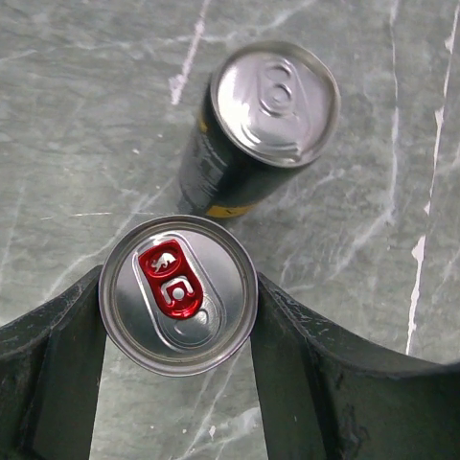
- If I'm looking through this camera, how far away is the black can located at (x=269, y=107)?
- 0.145 m
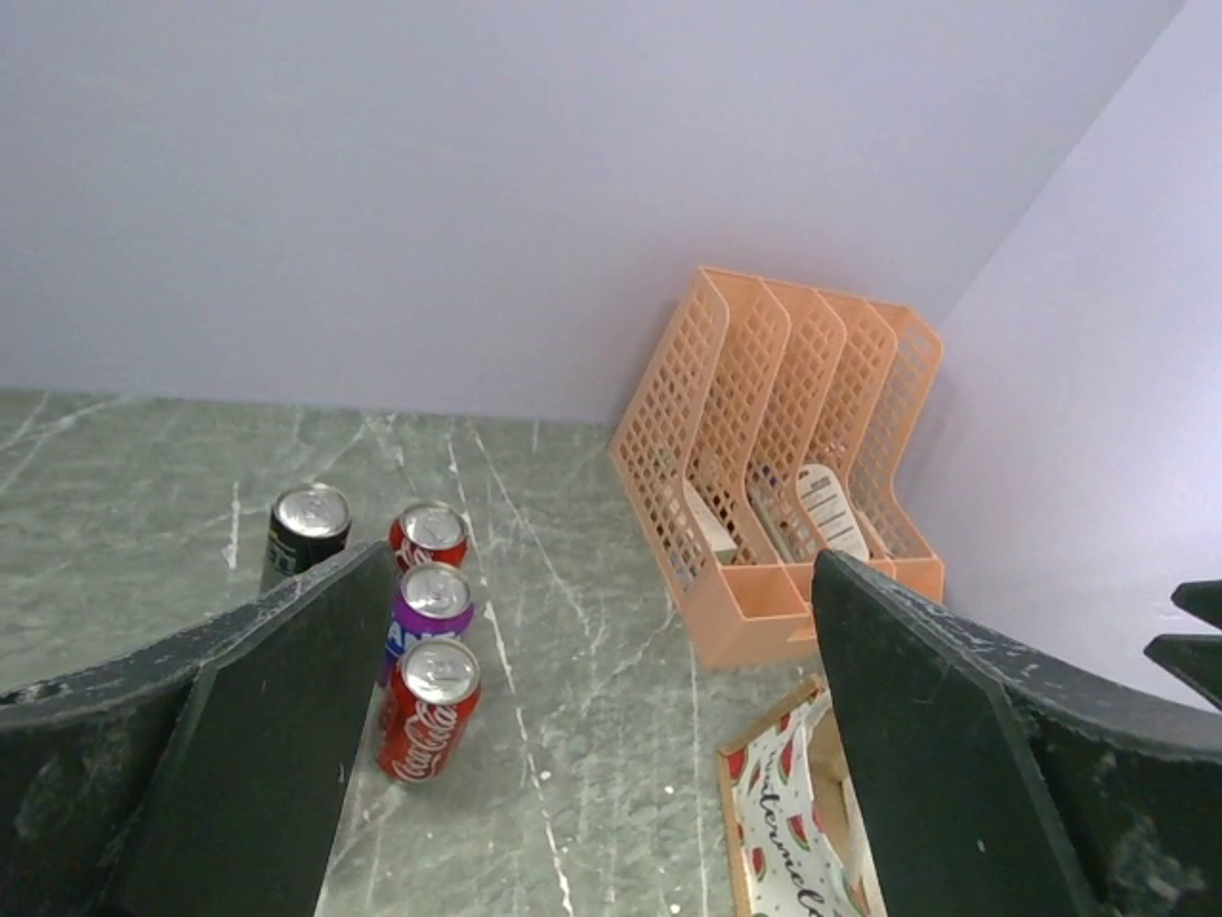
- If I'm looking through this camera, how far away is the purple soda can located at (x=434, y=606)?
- 0.559 m
